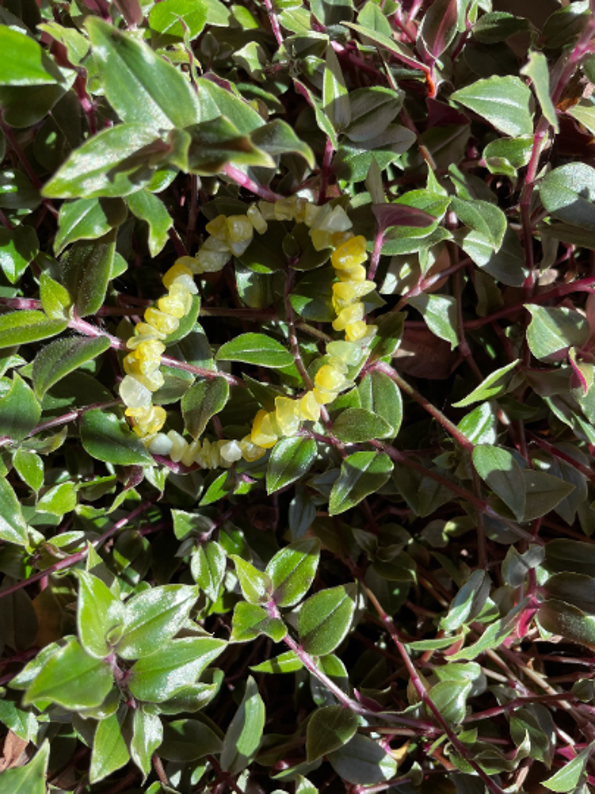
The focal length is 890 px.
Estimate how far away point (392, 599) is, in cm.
28.1
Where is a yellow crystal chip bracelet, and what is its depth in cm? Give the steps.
Pixel: (182, 302)
Edges: (147, 446), (347, 216)
Size in pixels = sqrt((347 - 147)^2 + (446 - 216)^2) = 305 px
Actual size: about 7.7 cm
Distance = focal length * actual size / size in pixels = 890 * 7.7 / 305 = 22.5 cm
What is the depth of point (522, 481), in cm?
23.4
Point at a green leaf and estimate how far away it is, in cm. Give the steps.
Pixel: (107, 163)
Edges: (44, 194), (159, 140)
Size in pixels = sqrt((159 - 44)^2 + (194 - 140)^2) = 127 px
Actual size: about 2.6 cm
Distance = focal length * actual size / size in pixels = 890 * 2.6 / 127 = 18.2 cm
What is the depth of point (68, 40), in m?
0.202
